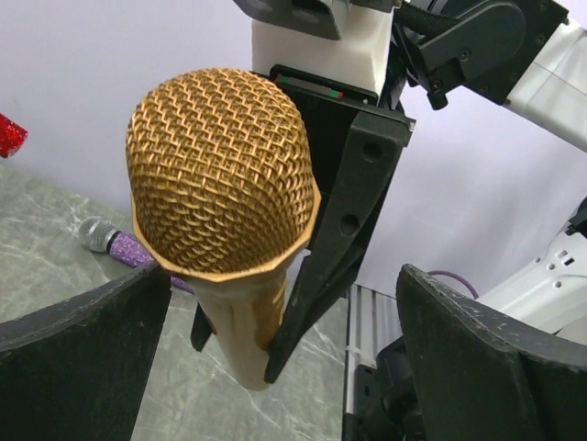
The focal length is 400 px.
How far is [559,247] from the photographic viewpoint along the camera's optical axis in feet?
1.159

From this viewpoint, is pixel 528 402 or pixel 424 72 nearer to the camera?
pixel 528 402

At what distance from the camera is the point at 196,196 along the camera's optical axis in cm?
7.9

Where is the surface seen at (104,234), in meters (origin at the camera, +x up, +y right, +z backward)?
(-0.020, -0.271, -0.569)

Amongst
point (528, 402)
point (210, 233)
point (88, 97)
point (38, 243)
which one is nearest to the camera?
point (528, 402)

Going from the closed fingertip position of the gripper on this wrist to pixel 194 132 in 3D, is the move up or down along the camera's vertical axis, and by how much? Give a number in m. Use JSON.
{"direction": "up", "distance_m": 0.036}

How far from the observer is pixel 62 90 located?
2.107 ft

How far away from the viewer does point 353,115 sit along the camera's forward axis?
161mm

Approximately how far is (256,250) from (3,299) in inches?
20.51

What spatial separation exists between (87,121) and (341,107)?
0.630 m

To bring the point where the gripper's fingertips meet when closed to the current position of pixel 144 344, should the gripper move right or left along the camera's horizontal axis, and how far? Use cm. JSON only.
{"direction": "left", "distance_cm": 4.3}

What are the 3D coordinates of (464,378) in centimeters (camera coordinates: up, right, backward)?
(-3.5, 3.8, -8.7)

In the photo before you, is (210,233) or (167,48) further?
(167,48)

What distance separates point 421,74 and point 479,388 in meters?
0.191

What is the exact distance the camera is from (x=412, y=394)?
404 millimetres

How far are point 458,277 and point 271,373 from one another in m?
0.604

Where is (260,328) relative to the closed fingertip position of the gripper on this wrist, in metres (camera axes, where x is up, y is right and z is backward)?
(-0.023, -0.009, -0.005)

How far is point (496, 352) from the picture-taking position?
0.074 metres

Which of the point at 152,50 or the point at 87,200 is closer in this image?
the point at 152,50

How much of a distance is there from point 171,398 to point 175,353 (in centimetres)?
6.2

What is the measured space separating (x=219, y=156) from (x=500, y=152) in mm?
613

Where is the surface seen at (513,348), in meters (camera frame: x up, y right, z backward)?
(-0.024, 0.041, -0.073)

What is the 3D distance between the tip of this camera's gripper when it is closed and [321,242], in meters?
0.028

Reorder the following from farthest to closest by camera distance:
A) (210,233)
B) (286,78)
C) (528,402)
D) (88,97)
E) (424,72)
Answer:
(88,97) → (424,72) → (286,78) → (210,233) → (528,402)

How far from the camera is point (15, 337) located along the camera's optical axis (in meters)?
0.075

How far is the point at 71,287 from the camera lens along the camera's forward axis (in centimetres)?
52.5

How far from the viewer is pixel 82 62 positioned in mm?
615
